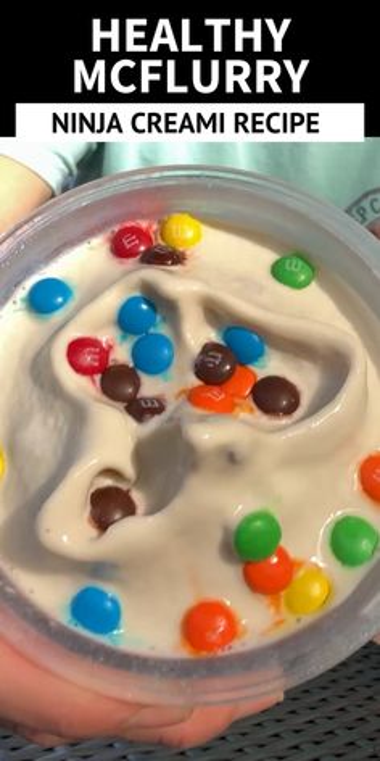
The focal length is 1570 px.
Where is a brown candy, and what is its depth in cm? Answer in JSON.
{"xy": [276, 395], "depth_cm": 39.8}
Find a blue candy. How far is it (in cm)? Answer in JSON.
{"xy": [95, 610], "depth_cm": 38.9}
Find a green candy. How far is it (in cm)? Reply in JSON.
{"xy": [256, 536], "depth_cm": 38.4}
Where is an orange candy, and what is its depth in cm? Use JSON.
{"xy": [210, 626], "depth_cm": 38.8}
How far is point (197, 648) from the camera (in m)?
0.391
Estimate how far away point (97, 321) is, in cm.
41.2
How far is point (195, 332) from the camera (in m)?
0.410
